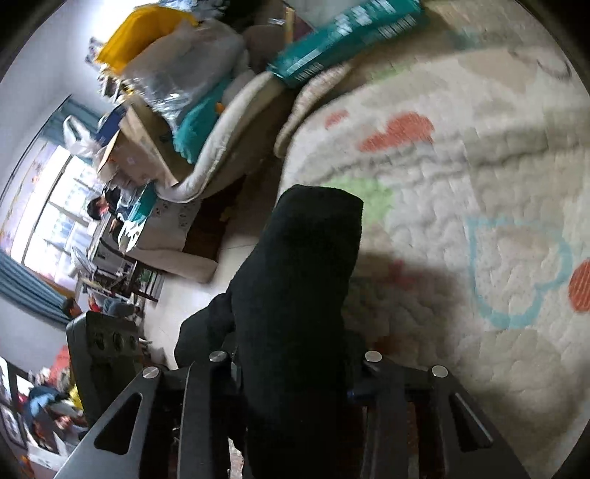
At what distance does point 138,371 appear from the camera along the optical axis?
148 millimetres

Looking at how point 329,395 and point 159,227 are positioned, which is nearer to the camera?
point 329,395

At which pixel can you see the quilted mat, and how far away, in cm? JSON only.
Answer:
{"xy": [460, 184], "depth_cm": 14.6}

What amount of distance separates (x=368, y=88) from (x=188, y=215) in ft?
3.398

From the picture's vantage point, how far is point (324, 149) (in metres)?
0.280

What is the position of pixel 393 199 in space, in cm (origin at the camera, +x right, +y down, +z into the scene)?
(9.3, -4.9, 18.9)

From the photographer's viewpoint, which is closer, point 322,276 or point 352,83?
point 322,276

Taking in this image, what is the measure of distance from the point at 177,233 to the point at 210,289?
12.99 inches

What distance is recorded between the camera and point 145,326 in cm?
175.2

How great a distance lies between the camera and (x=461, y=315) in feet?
0.392

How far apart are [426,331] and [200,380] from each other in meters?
0.144

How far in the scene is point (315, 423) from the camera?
0.063 m

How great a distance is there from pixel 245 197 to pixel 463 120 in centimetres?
116.8

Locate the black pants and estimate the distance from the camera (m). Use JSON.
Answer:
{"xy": [298, 279], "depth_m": 0.097}

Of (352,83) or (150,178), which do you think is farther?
(150,178)

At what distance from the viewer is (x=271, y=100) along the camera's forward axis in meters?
0.383

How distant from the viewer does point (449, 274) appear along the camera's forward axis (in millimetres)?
136

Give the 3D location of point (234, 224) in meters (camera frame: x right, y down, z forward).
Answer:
(-0.305, -0.159, 1.182)

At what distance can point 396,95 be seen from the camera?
0.221 m
